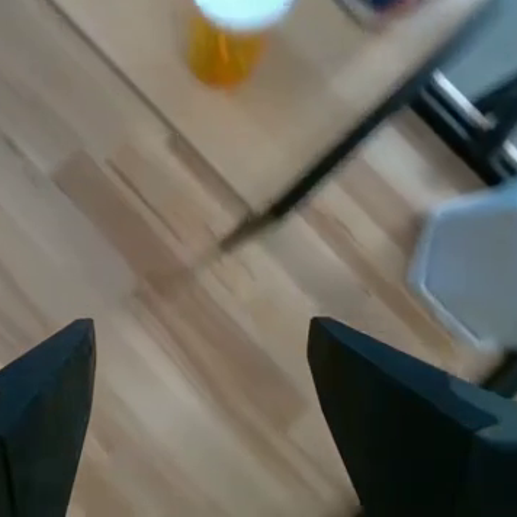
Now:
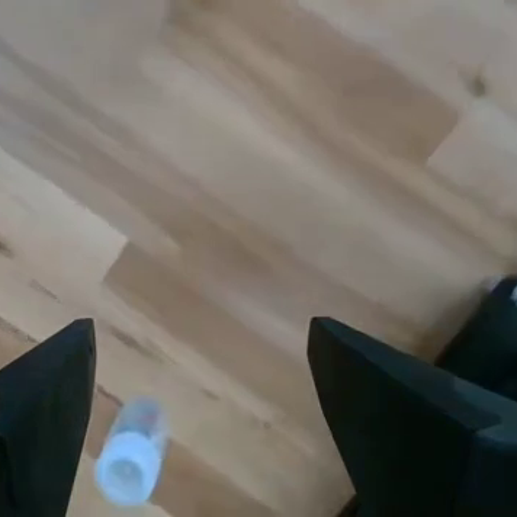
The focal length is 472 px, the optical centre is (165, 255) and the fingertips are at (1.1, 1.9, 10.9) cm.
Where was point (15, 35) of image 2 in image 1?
[21, 275]
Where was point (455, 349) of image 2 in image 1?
out of view
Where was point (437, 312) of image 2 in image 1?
out of view
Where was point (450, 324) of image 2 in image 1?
out of view
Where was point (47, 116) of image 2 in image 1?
[30, 338]
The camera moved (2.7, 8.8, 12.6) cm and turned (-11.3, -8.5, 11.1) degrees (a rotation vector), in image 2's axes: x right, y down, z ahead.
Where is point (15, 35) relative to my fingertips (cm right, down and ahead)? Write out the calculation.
Same point in image 1: (21, 275)
Lens distortion: small
With the camera's turn undone = (21, 275) rotated by (11.3, 8.5, -11.1) degrees = (91, 203)
Disparity in y = 203 - 35 = 168 px
Pixels from centre = 203 - 255 = -52 px
Depth = (focal length × move down - pixels from centre × move ahead) / disparity = (472 × 8.8 - (-52) × 12.6) / 168 = (4153.6 - (-655.2)) / 168 = 4808.8 / 168 = 28.6 cm
Right of the camera ≈ -9.2 cm
Down from the camera ≈ -13.5 cm
Offset = (right, down, depth) - fingertips = (-9.2, -13.5, 28.6) - (1.1, 1.9, 10.9) = (-10.3, -15.4, 17.7) cm
Would closing now pinch that exact spot? no
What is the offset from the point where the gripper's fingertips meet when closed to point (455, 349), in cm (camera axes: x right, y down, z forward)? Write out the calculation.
Same point in image 1: out of view, so can't triangulate
Estimated depth ≈ 26.3 cm
Right of the camera ≈ 16.3 cm
Down from the camera ≈ 5.3 cm
Offset = (right, down, depth) - fingertips = (16.3, 5.3, 26.3) - (1.1, 1.9, 10.9) = (15.2, 3.4, 15.4) cm
Would closing now pinch that exact spot? no
